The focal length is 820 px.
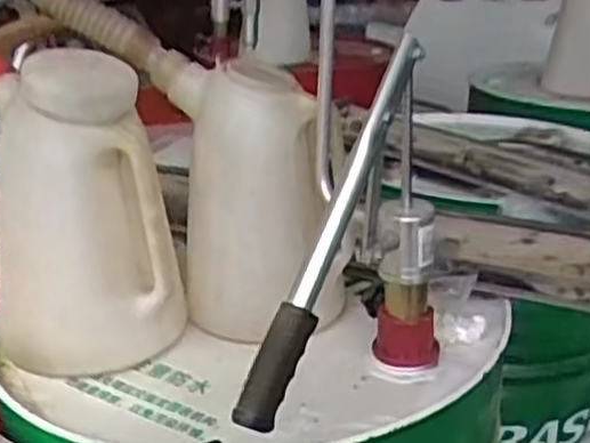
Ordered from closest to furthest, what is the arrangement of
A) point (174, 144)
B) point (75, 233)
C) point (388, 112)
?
point (388, 112), point (75, 233), point (174, 144)

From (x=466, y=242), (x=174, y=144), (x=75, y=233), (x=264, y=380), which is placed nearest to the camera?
(x=264, y=380)

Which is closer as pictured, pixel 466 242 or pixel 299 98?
pixel 299 98

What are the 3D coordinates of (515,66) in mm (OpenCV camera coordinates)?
(643, -452, 2409)

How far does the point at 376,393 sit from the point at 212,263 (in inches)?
8.69

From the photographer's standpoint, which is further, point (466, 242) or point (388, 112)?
point (466, 242)

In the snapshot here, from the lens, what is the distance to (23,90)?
0.78m

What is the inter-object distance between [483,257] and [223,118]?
1.249ft

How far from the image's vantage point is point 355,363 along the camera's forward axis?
0.82 m

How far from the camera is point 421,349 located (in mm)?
796

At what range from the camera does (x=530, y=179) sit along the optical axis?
1323mm

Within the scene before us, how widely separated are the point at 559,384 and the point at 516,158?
391 millimetres

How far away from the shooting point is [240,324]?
90.3cm

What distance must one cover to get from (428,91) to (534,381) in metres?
1.13

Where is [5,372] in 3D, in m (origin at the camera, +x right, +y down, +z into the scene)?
(-0.294, 0.154, 0.837)

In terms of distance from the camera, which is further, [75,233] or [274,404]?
[75,233]

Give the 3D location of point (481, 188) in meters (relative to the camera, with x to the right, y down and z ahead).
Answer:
(0.295, -0.052, 1.306)

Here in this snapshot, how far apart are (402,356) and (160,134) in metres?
1.02

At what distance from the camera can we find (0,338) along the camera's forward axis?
0.84 meters

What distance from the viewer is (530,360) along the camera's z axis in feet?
4.33

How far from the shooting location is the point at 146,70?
0.88m

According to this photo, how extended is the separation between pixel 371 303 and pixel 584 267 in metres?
0.29

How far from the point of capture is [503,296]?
2.959 feet
